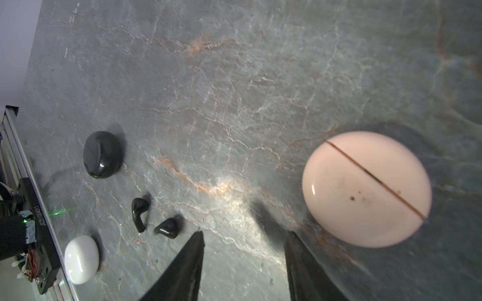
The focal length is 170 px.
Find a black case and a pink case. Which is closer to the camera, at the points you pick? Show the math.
Black case: pixel (103, 154), depth ≈ 17.5 cm
Pink case: pixel (365, 189), depth ≈ 7.4 cm
Comparison: 7.4 < 17.5
Answer: pink case
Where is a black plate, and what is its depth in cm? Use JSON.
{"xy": [44, 247], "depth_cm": 26.5}
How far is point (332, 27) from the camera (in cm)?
9.9
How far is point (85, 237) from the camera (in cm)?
20.6
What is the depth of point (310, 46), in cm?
10.4
